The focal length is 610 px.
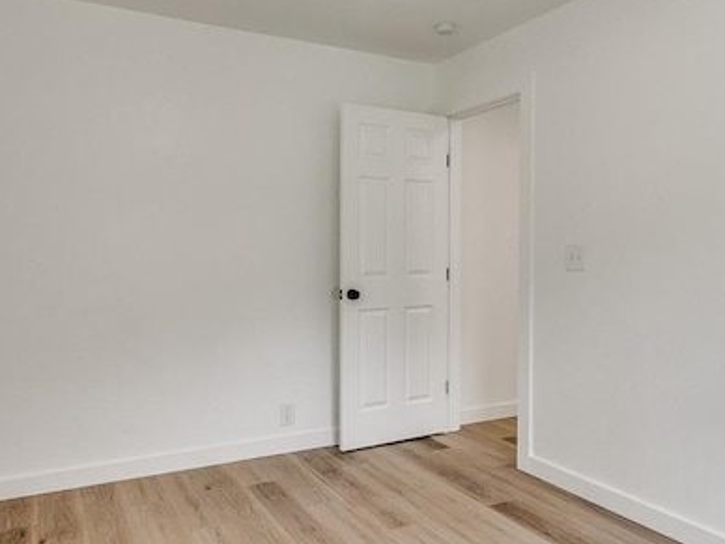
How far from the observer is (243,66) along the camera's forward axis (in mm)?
3466

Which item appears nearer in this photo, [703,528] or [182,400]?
[703,528]

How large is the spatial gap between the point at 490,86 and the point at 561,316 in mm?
1414

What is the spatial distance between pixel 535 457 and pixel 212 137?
245cm

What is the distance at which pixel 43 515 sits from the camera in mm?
2814

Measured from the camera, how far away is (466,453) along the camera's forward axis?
3.59 metres

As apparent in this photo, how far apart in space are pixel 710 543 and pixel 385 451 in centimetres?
177

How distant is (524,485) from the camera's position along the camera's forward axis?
3.09 meters

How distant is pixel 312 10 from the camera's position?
3117mm

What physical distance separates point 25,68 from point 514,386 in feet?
11.7

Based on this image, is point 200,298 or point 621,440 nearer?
point 621,440

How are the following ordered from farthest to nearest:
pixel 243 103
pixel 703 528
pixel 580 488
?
pixel 243 103
pixel 580 488
pixel 703 528

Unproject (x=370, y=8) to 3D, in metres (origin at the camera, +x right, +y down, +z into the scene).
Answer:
(0.05, -1.34, 3.08)

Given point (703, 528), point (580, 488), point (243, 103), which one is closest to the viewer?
point (703, 528)

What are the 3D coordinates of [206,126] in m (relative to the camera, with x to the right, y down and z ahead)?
(-0.85, -0.80, 3.38)

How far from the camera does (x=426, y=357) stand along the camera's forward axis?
3865 mm

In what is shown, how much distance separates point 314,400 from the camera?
3.72 m

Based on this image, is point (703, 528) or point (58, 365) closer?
point (703, 528)

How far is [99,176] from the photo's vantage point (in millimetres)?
3154

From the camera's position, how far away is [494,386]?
4.33 meters

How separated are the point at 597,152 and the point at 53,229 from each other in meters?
2.65

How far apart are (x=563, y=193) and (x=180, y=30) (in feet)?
7.19

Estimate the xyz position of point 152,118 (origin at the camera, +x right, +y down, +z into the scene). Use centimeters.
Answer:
(-110, -81, 325)
